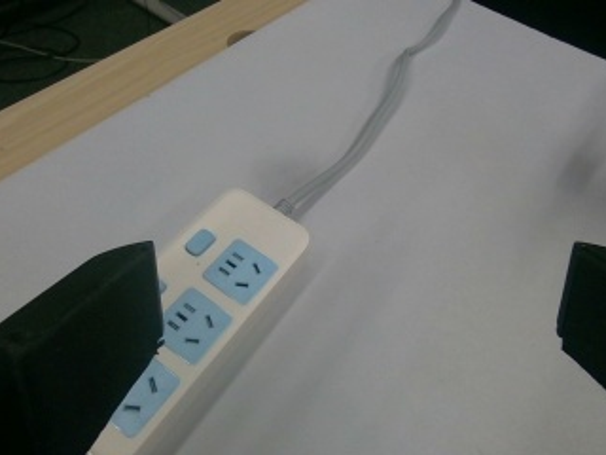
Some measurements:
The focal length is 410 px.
Prompt: Is the strip @ (213, 304) farther from the camera than pixel (550, 50), or is it the other way around?
Response: pixel (550, 50)

Prompt: Is it the case that pixel (565, 215) is closer to the camera than pixel (461, 296)? Write 1 for yes and 0 for no.
Response: 0

Prompt: I need to know which of pixel (129, 429) and pixel (480, 194) is farther from the camera.
Response: pixel (480, 194)

Prompt: What's the camera's distance to pixel (425, 370)?
Response: 254 mm

Prompt: Pixel (175, 19) — depth?
Response: 1584 mm

Prompt: Based on this photo, what's the distance between pixel (480, 194) and pixel (129, 429)?
Response: 298 mm

Prompt: If I drew a straight line from the strip @ (213, 304) to pixel (425, 370), how long would it be?
Response: 137 mm

